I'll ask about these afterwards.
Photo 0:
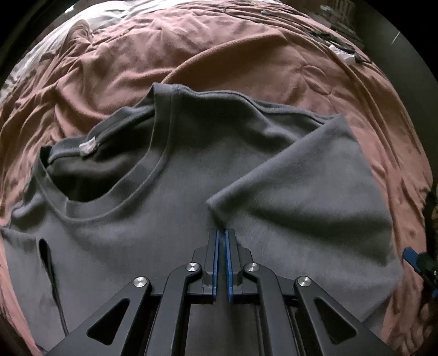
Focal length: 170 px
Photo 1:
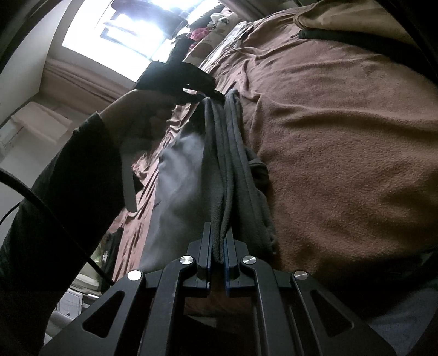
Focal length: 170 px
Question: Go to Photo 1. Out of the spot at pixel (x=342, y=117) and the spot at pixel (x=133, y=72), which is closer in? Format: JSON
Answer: {"value": "spot at pixel (x=342, y=117)"}

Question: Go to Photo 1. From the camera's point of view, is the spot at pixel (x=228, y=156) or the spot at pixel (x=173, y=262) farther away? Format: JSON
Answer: {"value": "spot at pixel (x=228, y=156)"}

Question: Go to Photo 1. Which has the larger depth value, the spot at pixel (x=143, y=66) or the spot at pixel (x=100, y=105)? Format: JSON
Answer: {"value": "spot at pixel (x=143, y=66)"}

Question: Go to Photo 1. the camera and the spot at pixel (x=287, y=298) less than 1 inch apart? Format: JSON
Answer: {"value": false}

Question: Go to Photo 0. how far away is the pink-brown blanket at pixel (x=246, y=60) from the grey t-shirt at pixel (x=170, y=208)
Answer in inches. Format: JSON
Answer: {"value_in": 7.4}

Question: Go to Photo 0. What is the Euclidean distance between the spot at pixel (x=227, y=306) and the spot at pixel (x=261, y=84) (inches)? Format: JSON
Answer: {"value_in": 8.7}

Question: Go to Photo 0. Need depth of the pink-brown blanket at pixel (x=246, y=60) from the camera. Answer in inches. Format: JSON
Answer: {"value_in": 6.3}

